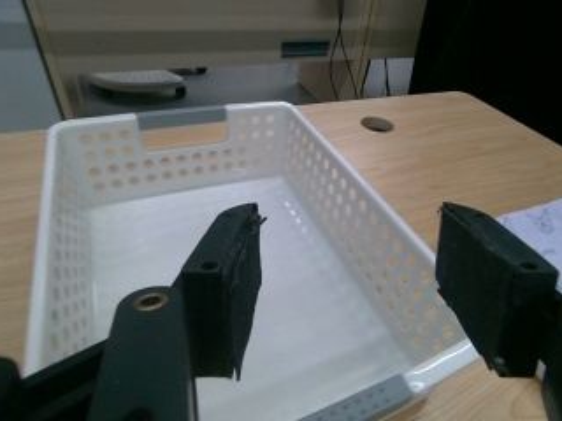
Checking the spot at pixel (55, 276) against the spot at pixel (511, 135), the farther from the camera turns out to be the spot at pixel (511, 135).
The camera's distance to the spot at pixel (72, 195) comes out to 0.309 meters.
Measured from the camera, the spot at pixel (13, 179) is 0.394 meters away.
From the lens, the spot at pixel (381, 85) is about 1.838 meters away.
Of the spot at pixel (276, 339) and the spot at pixel (6, 55), the one nearer the lens is the spot at pixel (276, 339).
